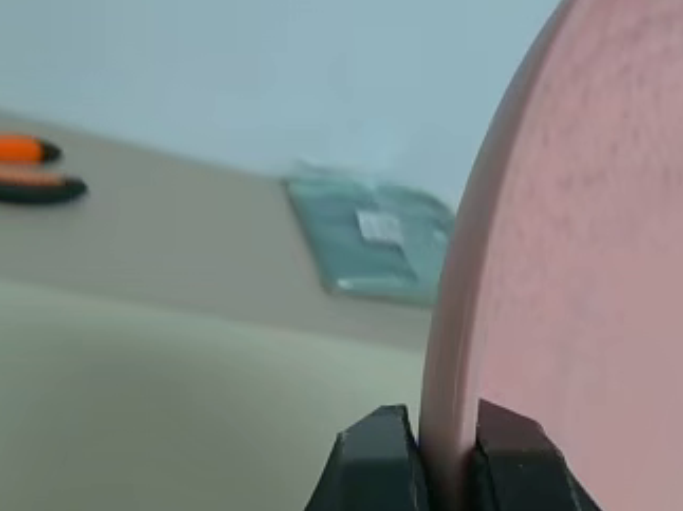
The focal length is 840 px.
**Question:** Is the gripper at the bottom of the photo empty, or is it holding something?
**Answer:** It is holding a pink object by its edge.

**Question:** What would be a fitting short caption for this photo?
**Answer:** Gripper holding a pink object near a teal packet

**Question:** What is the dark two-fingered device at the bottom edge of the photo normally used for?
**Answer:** It is used for grasping and holding objects.

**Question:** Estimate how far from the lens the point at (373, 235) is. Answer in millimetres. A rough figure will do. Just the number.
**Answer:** 593

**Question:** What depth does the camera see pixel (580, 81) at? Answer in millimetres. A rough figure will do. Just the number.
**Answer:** 132

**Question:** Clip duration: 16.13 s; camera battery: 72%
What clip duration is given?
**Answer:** 16.13 s

